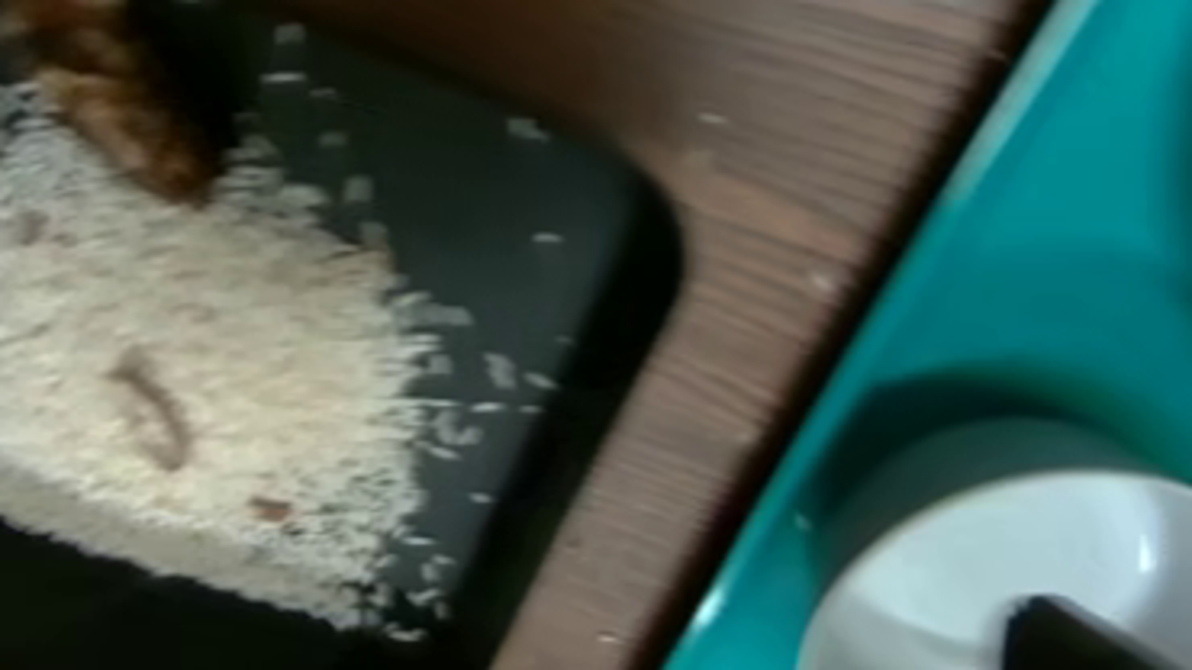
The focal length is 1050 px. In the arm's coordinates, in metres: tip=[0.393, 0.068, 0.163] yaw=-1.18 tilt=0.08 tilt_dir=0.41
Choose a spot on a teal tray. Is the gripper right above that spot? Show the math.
Teal tray: pixel (1055, 301)
Going straight down, the gripper lands at: (595, 150)
Gap right in the picture ≈ 0.116 m
Gap up in the picture ≈ -0.037 m
Picture right, in the arm's axes = (cos(yaw), sin(yaw)) = (cos(-1.18), sin(-1.18)) = (0.381, -0.925)
Picture up, in the arm's axes = (-sin(yaw), cos(yaw)) = (0.925, 0.381)
Move = gap right · picture right + gap up · picture up = 0.116 · (0.381, -0.925) + (-0.037) · (0.925, 0.381) = (0.010, -0.121) m
Target = tip + move = (0.393, 0.068) + (0.010, -0.121) = (0.403, -0.053) m
Distance to move = √(0.010² + (-0.121)²) = 0.121 m
Lined up (within 0.02 m)? 0.121 ≥ 0.02, so no
